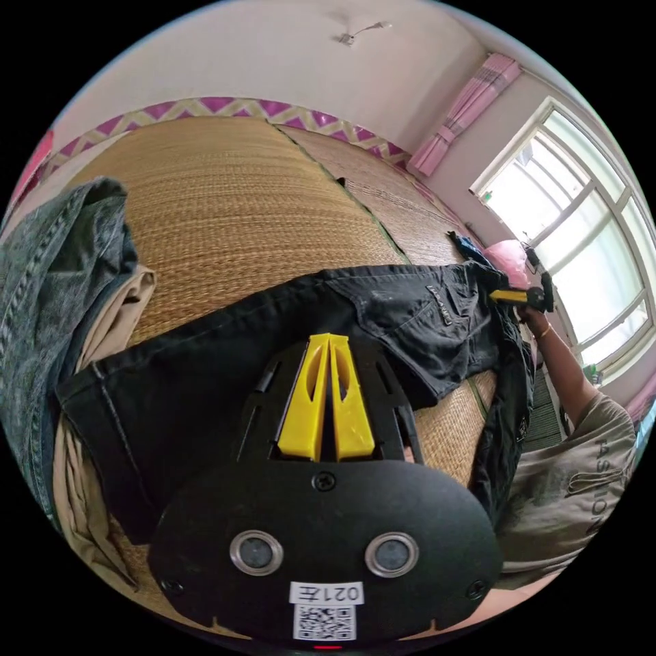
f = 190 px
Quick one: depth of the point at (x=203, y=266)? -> ~23.5 centimeters
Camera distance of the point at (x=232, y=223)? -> ~29.5 centimeters
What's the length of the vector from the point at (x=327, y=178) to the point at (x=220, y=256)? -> ~57.1 centimeters
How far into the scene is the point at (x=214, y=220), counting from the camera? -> ~28.2 centimeters
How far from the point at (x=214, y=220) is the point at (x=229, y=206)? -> ~6.1 centimeters
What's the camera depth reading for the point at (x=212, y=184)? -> ~32.8 centimeters
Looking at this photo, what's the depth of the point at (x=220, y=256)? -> ~25.4 centimeters
